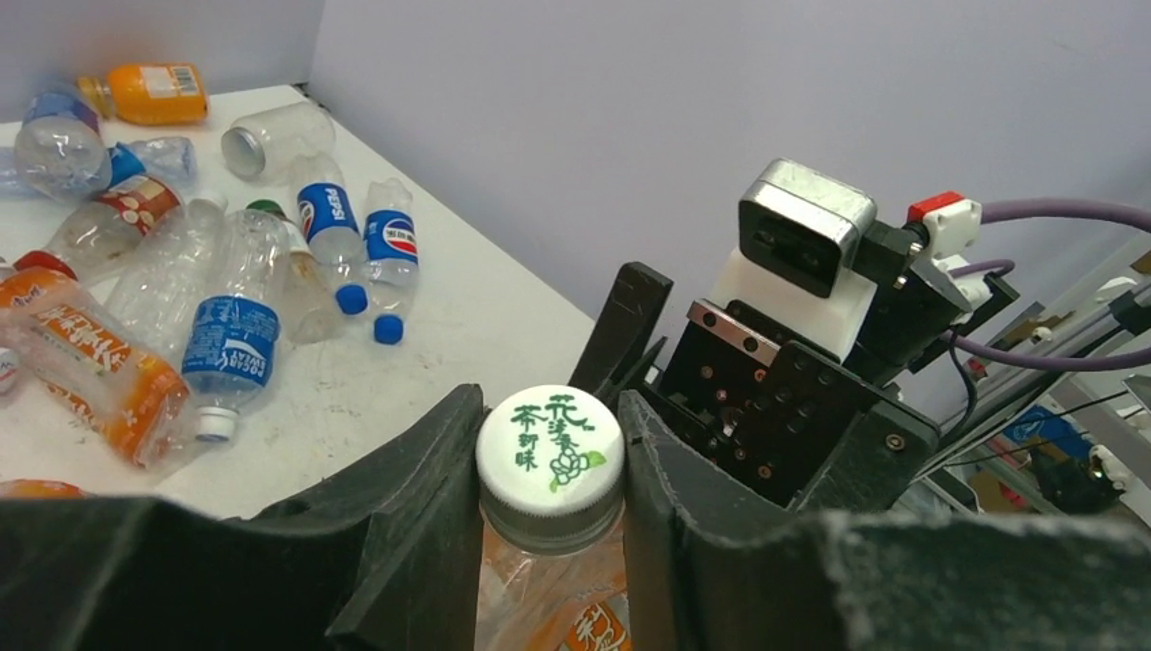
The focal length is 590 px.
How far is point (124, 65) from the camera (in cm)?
66.0
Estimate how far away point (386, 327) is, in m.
0.615
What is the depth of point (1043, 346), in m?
0.641
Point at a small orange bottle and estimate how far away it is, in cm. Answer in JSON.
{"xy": [149, 94], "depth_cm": 65.0}
